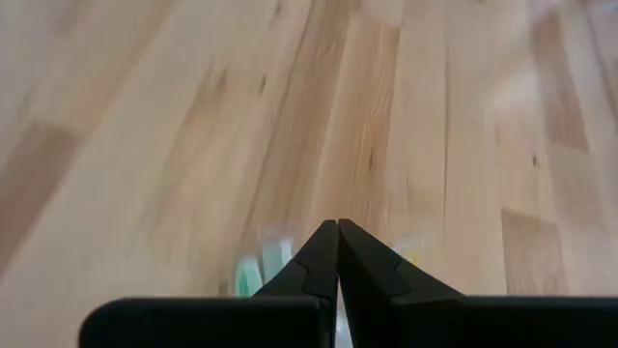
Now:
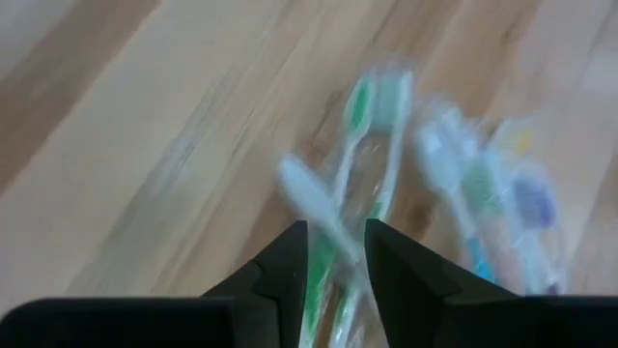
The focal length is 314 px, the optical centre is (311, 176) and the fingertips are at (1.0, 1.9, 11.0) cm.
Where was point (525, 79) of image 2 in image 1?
[401, 199]
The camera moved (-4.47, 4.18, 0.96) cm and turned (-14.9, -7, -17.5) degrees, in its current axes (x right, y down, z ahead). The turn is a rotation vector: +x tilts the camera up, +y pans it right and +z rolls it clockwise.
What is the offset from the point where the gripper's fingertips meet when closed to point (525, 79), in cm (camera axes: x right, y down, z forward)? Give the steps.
In image 1: (401, 199)
Lens distortion: small
With the camera's turn undone = (401, 199) rotated by (14.9, 7, 17.5) degrees = (445, 151)
Disparity in x = 445 - 525 = -80 px
Pixels from centre = 445 - 311 = 134 px
Depth = (focal length · move right - pixels from centre · move ahead) / disparity = (314 · (-4.47) - 134 · 0.96) / (-80) = (-1403.58 - 128.64) / (-80) = -1532.22 / (-80) = 19.2 cm
Right of the camera ≈ 13.4 cm
Down from the camera ≈ -6.0 cm
From the fingertips = (right, down, depth) - fingertips = (13.4, -6.0, 19.2) - (1.0, 1.9, 11.0) = (12.4, -7.9, 8.2) cm
Between the fingers? no
